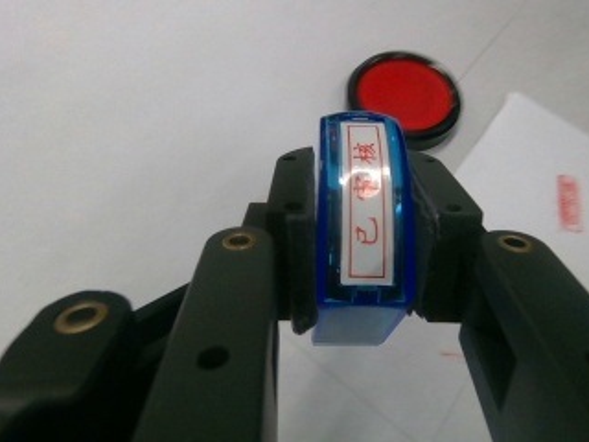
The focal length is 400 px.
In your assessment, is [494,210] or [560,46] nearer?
[494,210]

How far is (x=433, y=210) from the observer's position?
0.281 ft

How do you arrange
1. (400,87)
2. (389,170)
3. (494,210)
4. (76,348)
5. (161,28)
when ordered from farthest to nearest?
(161,28)
(400,87)
(494,210)
(389,170)
(76,348)

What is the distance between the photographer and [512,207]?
0.207 metres

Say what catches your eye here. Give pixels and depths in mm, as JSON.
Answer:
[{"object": "white paper sheet", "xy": [582, 212], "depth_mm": 204}, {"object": "blue rectangular stamp", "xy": [363, 221], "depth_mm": 97}]

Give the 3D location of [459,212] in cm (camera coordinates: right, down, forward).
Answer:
(3.5, -0.2, 8.3)

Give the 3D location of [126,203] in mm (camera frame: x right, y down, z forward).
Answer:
(-88, -9, 217)

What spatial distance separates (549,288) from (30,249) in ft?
0.735

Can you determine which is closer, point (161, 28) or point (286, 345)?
point (286, 345)

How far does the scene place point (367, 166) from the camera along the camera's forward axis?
0.101 metres

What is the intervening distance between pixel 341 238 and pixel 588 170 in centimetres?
20.1

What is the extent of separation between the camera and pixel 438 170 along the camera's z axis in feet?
0.340

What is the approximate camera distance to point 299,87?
25.2 cm

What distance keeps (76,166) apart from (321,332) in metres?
0.183

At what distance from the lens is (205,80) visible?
0.257 m

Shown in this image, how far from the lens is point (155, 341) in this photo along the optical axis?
0.241 feet

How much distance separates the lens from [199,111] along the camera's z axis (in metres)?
0.245

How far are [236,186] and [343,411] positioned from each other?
123 mm
